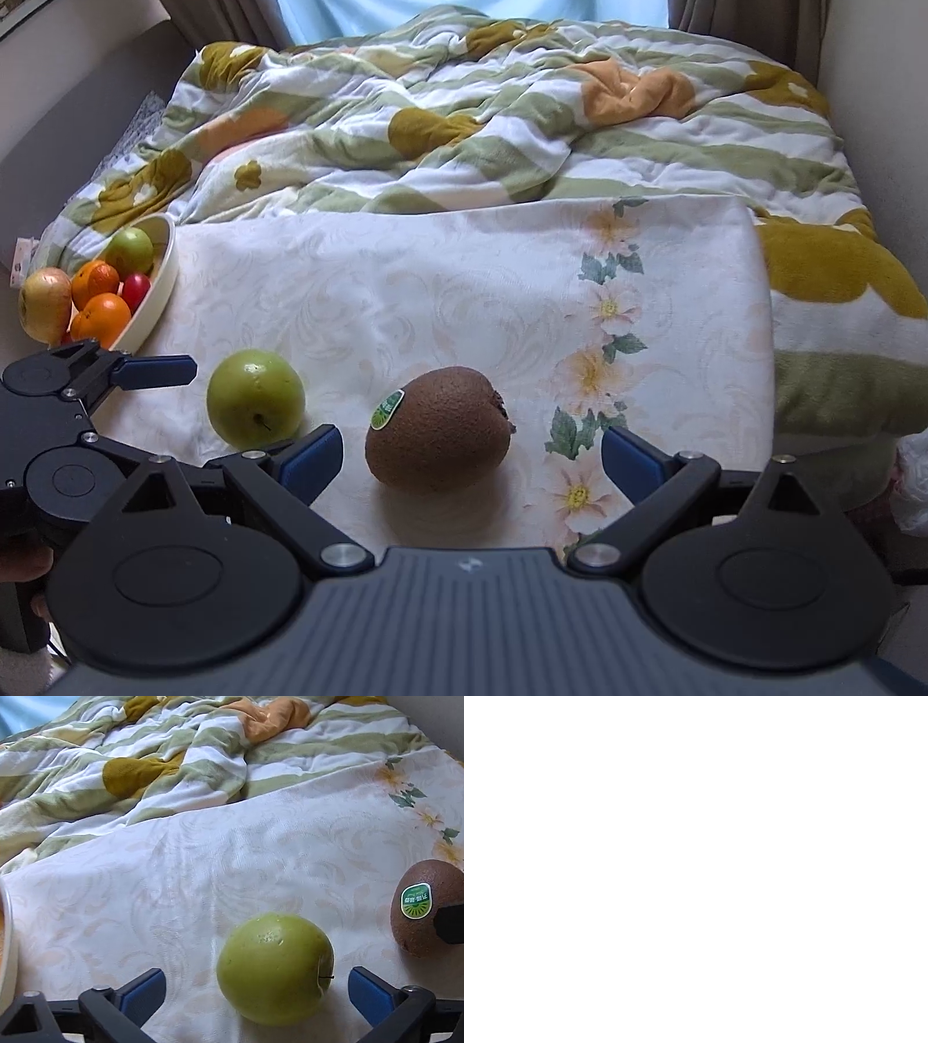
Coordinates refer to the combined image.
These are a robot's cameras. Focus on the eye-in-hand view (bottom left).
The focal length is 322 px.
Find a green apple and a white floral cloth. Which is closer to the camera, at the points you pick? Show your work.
Green apple: at (274, 968), depth ≈ 12.6 cm
White floral cloth: at (214, 865), depth ≈ 21.1 cm
Depths: 12.6 < 21.1
Closer: green apple
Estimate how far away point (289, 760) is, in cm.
61.6
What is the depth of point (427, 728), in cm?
79.8
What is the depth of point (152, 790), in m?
0.49
